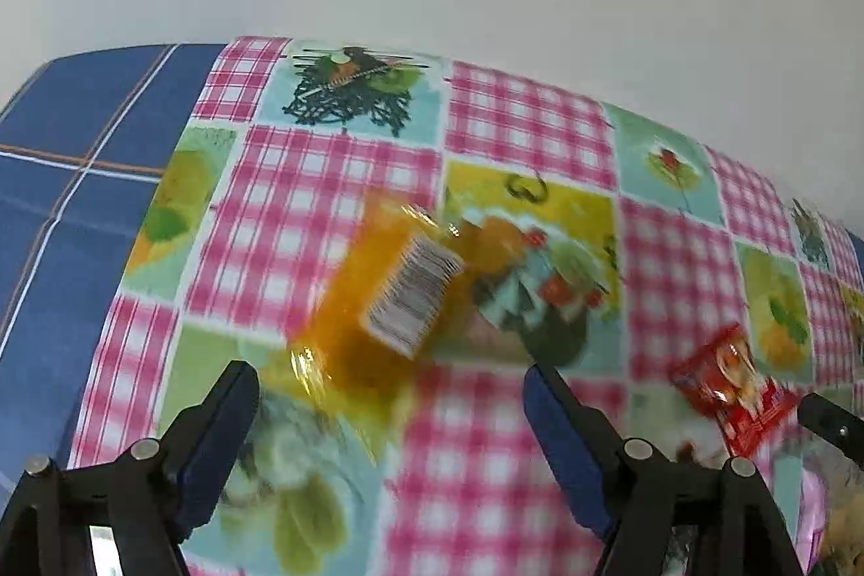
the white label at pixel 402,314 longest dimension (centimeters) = 4.6
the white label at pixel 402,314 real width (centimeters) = 2.3
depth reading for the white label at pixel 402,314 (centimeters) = 15.5
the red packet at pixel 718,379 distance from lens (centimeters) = 16.9
